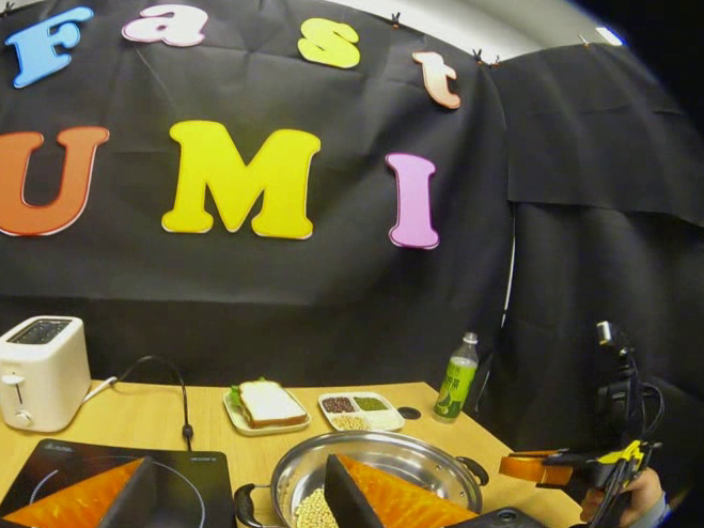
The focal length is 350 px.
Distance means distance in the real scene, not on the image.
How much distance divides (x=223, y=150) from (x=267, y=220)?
209 millimetres

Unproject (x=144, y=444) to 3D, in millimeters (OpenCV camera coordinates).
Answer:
(-287, 296, 361)

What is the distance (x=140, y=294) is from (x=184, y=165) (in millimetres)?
335

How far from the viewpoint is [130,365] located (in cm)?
59.1

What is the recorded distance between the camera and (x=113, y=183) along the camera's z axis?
1.887 ft

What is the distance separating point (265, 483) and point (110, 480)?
348 millimetres

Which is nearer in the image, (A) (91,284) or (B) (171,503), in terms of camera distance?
(B) (171,503)

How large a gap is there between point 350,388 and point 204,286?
0.410m

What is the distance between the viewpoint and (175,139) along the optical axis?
63.5 centimetres

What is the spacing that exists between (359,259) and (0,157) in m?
0.912

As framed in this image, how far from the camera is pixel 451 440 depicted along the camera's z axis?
50.8cm

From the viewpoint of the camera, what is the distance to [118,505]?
2.51 inches

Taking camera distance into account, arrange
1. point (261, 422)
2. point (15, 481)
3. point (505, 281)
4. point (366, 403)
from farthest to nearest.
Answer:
1. point (505, 281)
2. point (366, 403)
3. point (261, 422)
4. point (15, 481)

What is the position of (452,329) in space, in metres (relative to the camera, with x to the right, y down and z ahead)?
(0.282, 0.189, 0.896)

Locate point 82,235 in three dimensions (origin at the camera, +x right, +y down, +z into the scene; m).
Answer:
(-0.541, -0.091, 0.545)

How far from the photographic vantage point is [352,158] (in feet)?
2.696

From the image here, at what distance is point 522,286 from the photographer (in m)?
0.936

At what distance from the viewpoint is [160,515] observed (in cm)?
19.9

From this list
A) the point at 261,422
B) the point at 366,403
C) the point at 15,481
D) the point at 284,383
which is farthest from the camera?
the point at 284,383

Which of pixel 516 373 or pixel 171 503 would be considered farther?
pixel 516 373

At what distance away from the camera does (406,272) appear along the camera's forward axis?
876 millimetres

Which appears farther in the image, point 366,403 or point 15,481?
point 366,403

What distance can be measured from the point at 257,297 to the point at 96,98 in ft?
2.195
